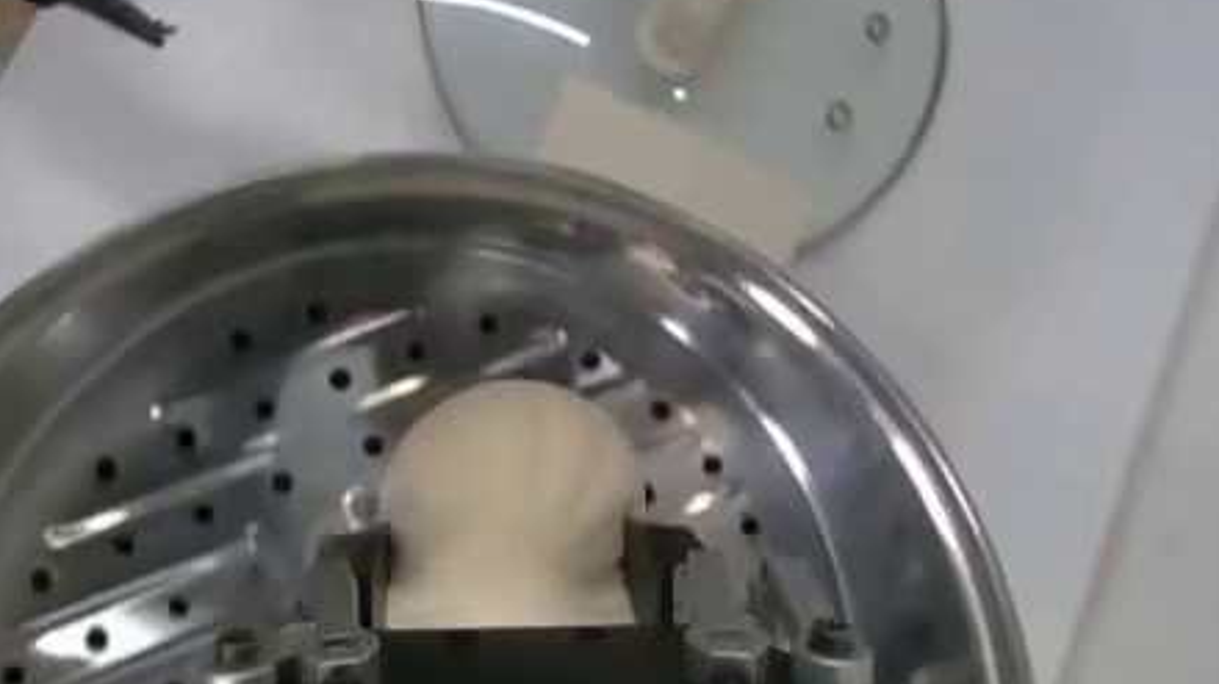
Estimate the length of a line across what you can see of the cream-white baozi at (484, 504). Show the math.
Real span: about 6.7 cm
Edge pixels: (380, 504), (635, 504)
Apparent span = 635 - 380 = 255 px
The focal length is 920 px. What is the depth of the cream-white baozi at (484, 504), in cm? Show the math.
Distance from the camera = focal length * real span / apparent span = 920 * 6.7 / 255 = 24.2 cm
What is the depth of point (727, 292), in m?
0.246
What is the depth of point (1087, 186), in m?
0.490
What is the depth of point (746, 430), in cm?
27.7
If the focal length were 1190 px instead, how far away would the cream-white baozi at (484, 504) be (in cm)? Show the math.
Distance from the camera = focal length * real span / apparent span = 1190 * 6.7 / 255 = 31.3 cm
